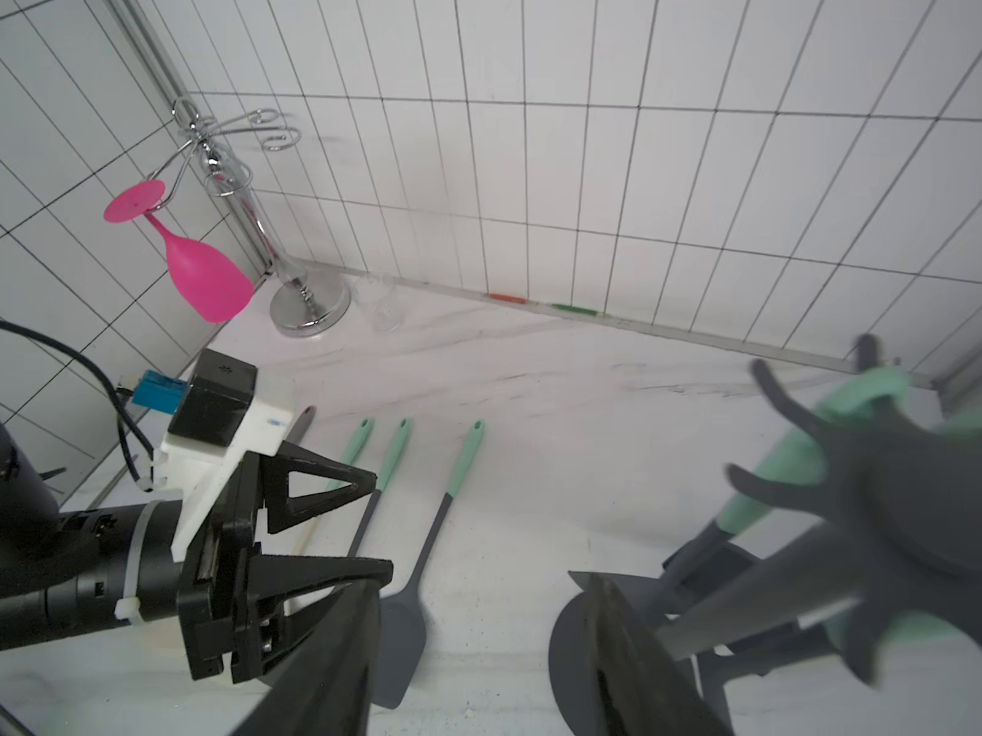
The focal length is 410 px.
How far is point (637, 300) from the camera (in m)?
0.654
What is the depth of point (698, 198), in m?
0.511
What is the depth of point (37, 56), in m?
0.538
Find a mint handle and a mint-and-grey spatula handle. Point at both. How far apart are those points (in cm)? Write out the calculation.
Mint handle: at (477, 427), depth ≈ 58.5 cm
Mint-and-grey spatula handle: at (404, 427), depth ≈ 59.8 cm
Gap in the image plane ≈ 10.7 cm
Depth gap = 59.8 - 58.5 = 1.3 cm
Distance = √(gap in the image plane² + depth gap²) = √(10.7² + 1.3²) = 10.8 cm
